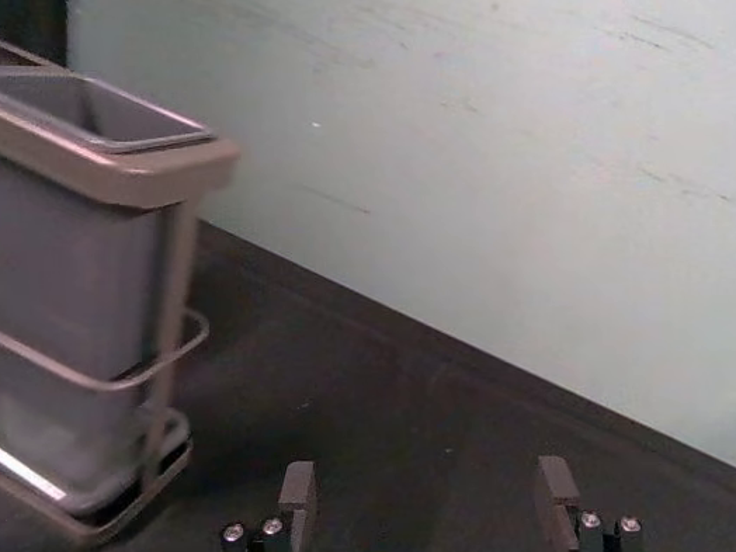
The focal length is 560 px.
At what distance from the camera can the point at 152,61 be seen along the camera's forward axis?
81.6 centimetres

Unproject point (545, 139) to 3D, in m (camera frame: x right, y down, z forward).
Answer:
(0.216, -0.165, 0.662)

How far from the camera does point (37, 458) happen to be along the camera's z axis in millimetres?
235

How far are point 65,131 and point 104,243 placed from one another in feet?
0.115

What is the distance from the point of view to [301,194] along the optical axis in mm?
808

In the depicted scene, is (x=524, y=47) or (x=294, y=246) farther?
(x=294, y=246)

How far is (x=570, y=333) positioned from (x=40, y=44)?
0.860 m

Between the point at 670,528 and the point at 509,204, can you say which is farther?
the point at 509,204

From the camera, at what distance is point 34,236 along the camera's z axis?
0.607 ft

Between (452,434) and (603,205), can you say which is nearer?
(452,434)

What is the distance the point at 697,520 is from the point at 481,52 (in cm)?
53.1

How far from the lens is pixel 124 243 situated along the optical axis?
7.06 inches

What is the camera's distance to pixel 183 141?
0.602 ft

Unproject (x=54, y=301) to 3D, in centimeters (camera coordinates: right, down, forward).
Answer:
(-10.7, 0.9, 19.2)

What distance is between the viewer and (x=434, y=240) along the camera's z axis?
75.9cm

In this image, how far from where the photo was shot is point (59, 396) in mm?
210

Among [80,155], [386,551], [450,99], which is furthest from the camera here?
[450,99]

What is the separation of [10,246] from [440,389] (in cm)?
27.4

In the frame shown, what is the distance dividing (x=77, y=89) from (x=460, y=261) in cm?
59.7

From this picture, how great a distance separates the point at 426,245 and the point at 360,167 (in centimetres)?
14.0

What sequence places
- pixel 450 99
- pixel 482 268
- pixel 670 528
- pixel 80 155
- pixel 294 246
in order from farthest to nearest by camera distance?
pixel 294 246 → pixel 482 268 → pixel 450 99 → pixel 670 528 → pixel 80 155

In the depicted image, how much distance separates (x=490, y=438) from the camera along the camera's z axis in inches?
13.94

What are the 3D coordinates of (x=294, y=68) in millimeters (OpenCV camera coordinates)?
(-98, -279, 743)
